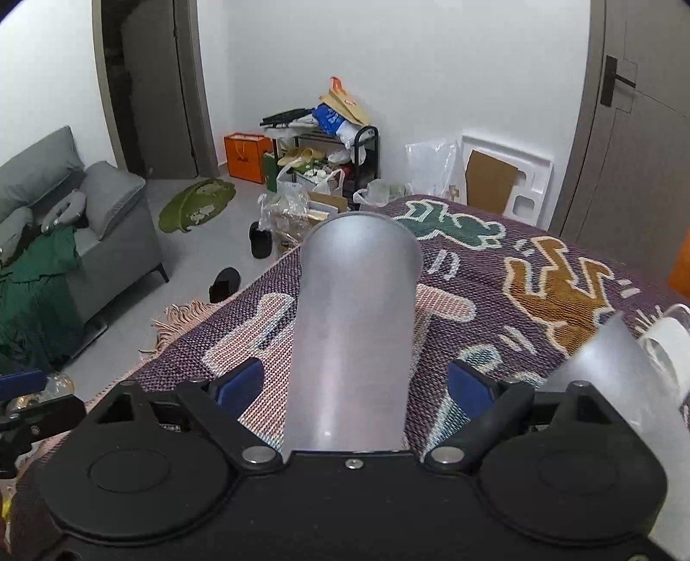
**Figure out whether point <320, 106> or point <368, 367> is nearer the camera.**
point <368, 367>

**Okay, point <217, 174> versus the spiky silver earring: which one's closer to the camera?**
spiky silver earring not visible

**Verify: point <534, 342> has smaller depth from the camera than point <160, 413>.**
no

**More than 330 centimeters between the camera and the rack?**
no

**At which pixel can you see a purple woven rug, and how far away, in cm?**
<495, 276>, 27.2 centimeters

